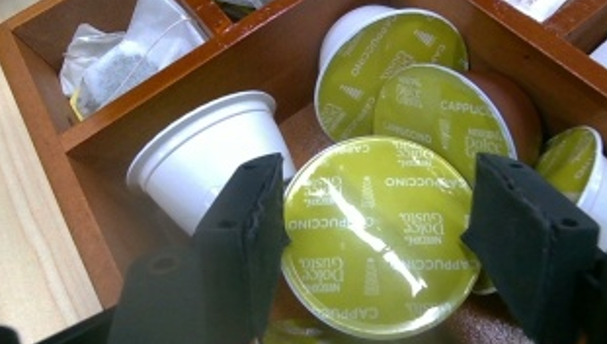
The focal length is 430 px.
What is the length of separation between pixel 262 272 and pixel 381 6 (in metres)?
0.104

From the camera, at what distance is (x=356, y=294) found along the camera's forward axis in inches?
3.46

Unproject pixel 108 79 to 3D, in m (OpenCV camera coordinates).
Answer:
(-0.069, -0.033, 0.157)

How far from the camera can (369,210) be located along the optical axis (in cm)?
9.4

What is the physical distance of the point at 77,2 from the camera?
160mm

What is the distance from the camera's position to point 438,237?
3.52 inches

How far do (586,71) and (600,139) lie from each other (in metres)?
0.019

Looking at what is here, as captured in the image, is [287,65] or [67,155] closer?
[67,155]

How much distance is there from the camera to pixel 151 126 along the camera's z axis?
13.5 cm

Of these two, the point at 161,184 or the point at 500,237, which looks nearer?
the point at 500,237

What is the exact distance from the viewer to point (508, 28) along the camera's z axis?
0.113m

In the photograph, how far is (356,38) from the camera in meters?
0.123

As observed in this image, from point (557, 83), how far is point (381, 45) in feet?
0.166

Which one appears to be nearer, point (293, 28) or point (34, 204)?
point (293, 28)

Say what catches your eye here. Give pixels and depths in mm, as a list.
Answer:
- box (75, 155): 127 mm

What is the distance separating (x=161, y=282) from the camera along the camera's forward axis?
0.208 feet

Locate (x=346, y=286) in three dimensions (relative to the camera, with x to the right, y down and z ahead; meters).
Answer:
(0.009, 0.024, 0.089)

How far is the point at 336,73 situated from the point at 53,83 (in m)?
0.104
